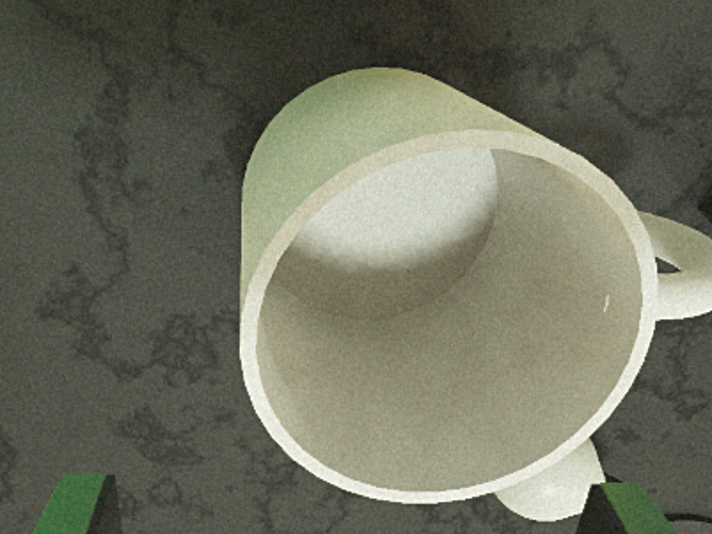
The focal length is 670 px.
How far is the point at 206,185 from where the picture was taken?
19.9 cm

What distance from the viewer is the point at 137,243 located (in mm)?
203

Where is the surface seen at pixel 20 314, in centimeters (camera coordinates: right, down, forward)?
(-10.7, 1.5, 20.5)

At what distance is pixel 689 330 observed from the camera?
24.6 cm

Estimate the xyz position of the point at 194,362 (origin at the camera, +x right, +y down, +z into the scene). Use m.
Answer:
(-0.055, 0.032, 0.222)

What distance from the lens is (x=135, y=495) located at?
240 mm

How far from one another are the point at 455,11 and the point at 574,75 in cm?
4.1

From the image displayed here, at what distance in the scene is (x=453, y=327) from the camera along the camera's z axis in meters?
0.203

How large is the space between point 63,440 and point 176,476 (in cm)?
4.2

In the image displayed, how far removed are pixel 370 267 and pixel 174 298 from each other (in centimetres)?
6.3

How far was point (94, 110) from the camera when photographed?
18.6cm

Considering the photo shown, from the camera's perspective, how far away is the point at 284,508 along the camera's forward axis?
25.2 centimetres

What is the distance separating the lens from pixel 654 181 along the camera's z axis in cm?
22.1

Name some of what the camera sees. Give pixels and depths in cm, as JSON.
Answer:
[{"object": "mug", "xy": [444, 290], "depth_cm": 22.0}]
